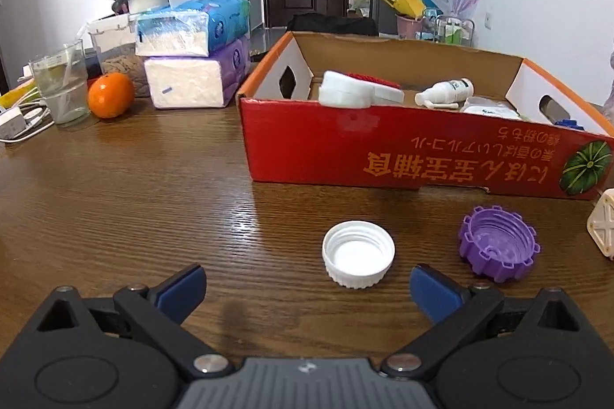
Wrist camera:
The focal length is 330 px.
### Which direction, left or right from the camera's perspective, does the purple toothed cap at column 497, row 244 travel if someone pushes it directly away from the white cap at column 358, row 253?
right

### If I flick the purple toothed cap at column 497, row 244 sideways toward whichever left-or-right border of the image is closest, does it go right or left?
right

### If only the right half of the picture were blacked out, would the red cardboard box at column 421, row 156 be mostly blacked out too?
yes

